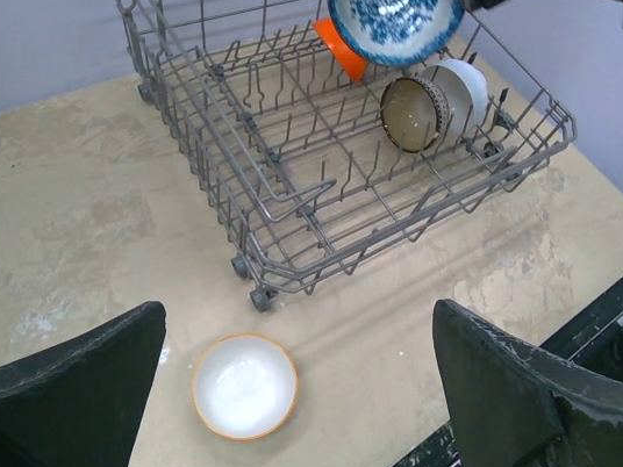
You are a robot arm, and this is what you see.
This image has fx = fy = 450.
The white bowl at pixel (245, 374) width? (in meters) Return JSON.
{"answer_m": 0.112}

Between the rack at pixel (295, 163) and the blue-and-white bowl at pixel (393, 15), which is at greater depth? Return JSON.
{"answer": "rack"}

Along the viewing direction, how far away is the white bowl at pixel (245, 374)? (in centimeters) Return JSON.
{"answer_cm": 52.6}

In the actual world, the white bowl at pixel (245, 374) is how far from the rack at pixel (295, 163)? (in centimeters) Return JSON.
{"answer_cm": 32.3}

